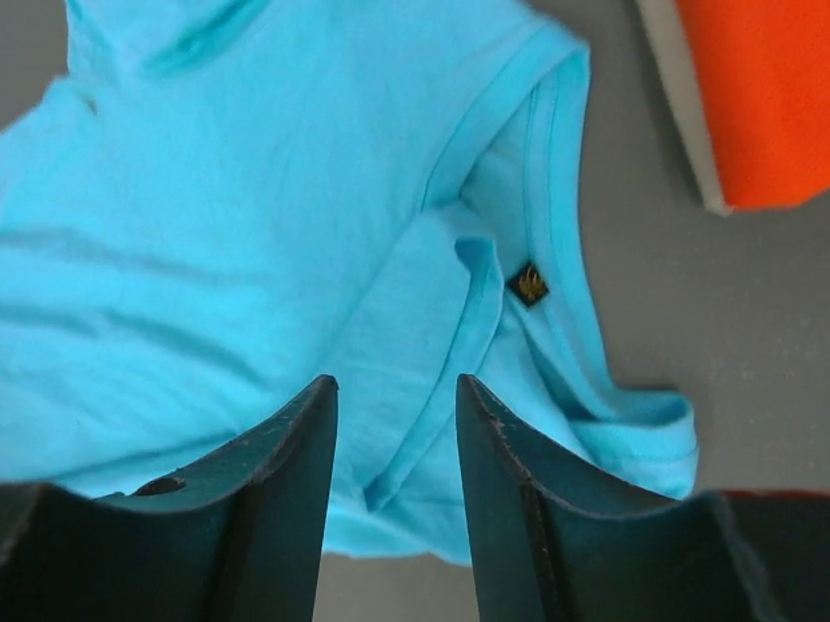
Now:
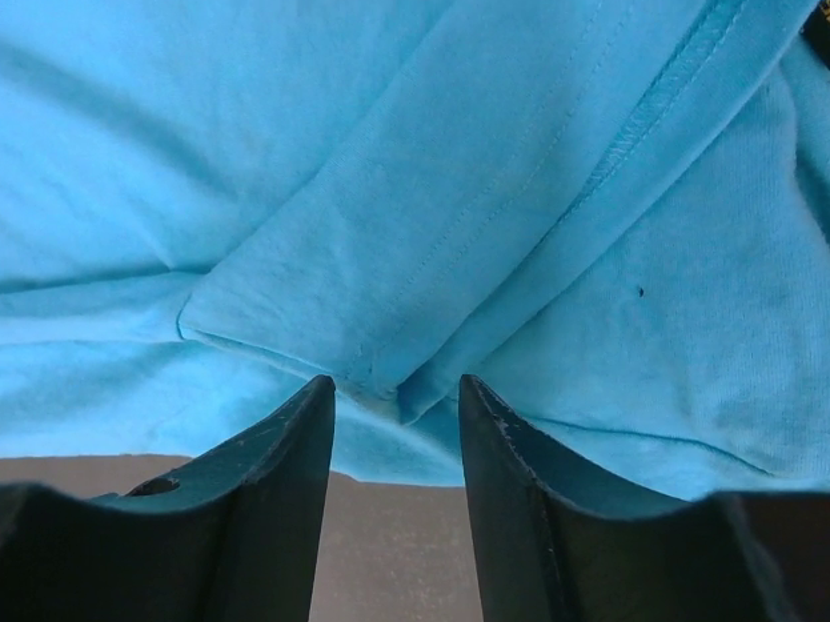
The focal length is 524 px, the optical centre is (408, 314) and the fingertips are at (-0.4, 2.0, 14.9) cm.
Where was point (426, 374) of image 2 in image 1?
[383, 480]
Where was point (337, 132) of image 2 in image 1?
[321, 352]
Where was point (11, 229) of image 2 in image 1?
[145, 420]
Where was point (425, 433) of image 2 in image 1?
[386, 519]
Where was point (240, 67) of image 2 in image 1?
[274, 324]
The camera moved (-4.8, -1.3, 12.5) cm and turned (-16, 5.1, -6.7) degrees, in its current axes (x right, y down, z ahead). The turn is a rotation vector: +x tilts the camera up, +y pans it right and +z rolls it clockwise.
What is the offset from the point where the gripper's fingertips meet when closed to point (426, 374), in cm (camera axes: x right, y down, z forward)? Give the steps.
Same point in image 1: (383, 480)
Lens distortion: small
Corrected for the turn = (383, 480) rotated by (16, -5.1, 6.7) degrees = (328, 323)
Parallax in x = 328 - 426 = -98 px
Pixels from centre = 328 - 408 = -80 px
Depth = (focal length · move right - pixels from centre · move ahead) / parallax = (524 · (-4.8) - (-80) · 12.5) / (-98) = (-2515.2 - (-1000)) / (-98) = -1515.2 / (-98) = 15.5 cm
Right of the camera = (x - centre x) · depth / focal length = (426 - 408) · 15.5 / 524 = 0.5 cm
Down from the camera = (y - centre y) · depth / focal length = (374 - 314) · 15.5 / 524 = 1.8 cm
From the fingertips = (right, down, depth) - fingertips = (0.5, 1.8, 15.5) - (-0.4, 2.0, 14.9) = (0.9, -0.2, 0.6) cm
Between the fingers? maybe
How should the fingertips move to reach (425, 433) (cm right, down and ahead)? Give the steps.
Same point in image 1: (386, 519)
Lens distortion: small
Corrected for the turn = (386, 519) rotated by (16, -5.1, 6.7) degrees = (327, 358)
Parallax in x = 327 - 425 = -98 px
Pixels from centre = 327 - 408 = -81 px
Depth = (focal length · move right - pixels from centre · move ahead) / parallax = (524 · (-4.8) - (-81) · 12.5) / (-98) = (-2515.2 - (-1012.5)) / (-98) = -1502.7 / (-98) = 15.3 cm
Right of the camera = (x - centre x) · depth / focal length = (425 - 408) · 15.3 / 524 = 0.5 cm
Down from the camera = (y - centre y) · depth / focal length = (433 - 314) · 15.3 / 524 = 3.5 cm
From the fingertips = (right, down, depth) - fingertips = (0.5, 3.5, 15.3) - (-0.4, 2.0, 14.9) = (0.9, 1.5, 0.4) cm
Between the fingers? maybe
